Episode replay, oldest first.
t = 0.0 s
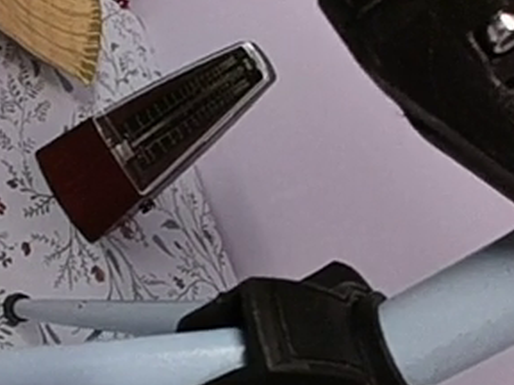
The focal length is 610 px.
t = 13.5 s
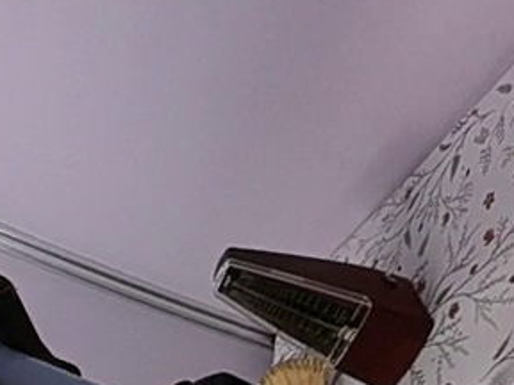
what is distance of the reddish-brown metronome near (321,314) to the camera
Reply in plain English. 22.1in from the camera.
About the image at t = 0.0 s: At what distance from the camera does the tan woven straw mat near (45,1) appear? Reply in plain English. It's about 24.0in away.
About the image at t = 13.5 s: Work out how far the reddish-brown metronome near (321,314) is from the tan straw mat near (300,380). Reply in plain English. It's about 8.6in.
